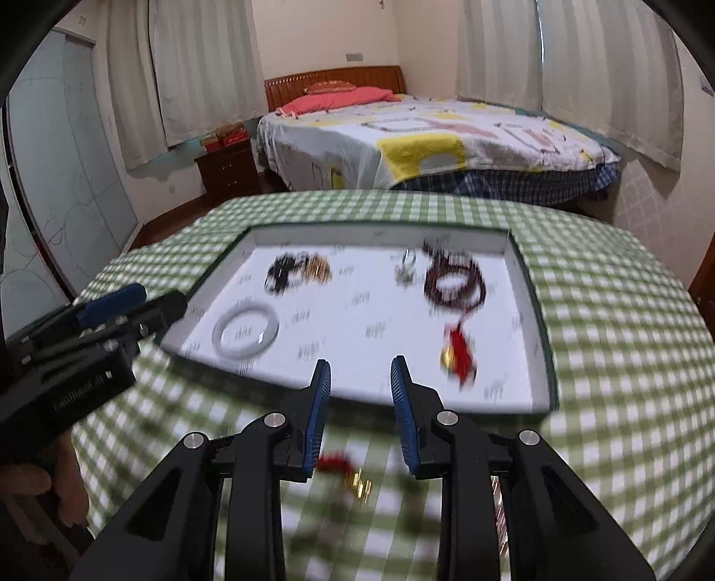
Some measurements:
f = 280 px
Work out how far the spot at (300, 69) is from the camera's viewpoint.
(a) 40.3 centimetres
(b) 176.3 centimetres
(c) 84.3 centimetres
b
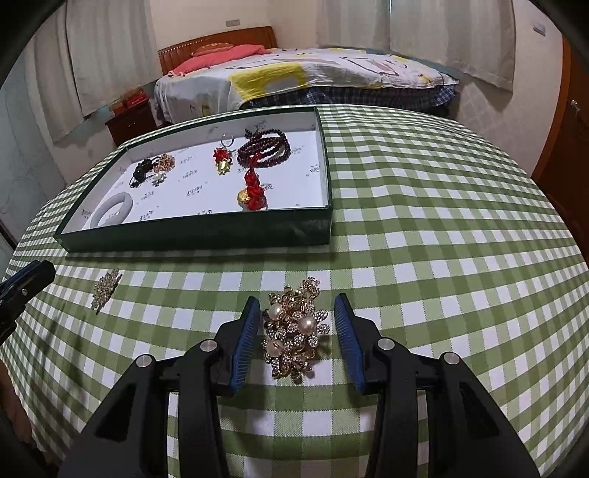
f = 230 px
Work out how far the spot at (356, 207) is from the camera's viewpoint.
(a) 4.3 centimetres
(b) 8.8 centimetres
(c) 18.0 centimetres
c
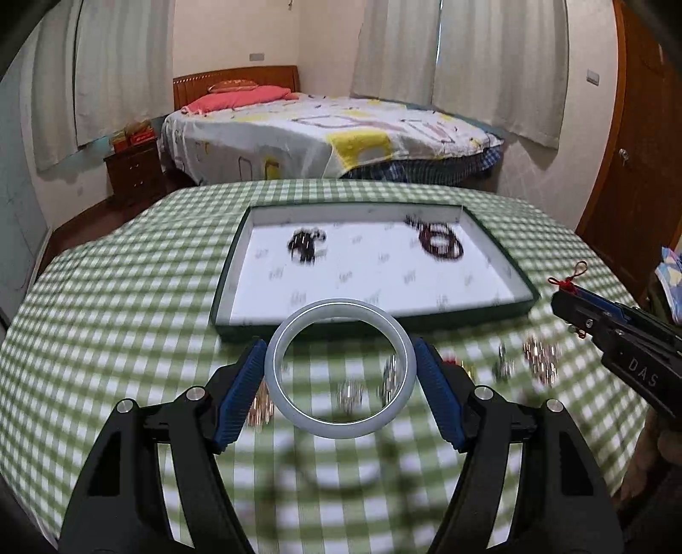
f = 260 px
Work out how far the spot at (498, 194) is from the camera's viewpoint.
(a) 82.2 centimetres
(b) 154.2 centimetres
b
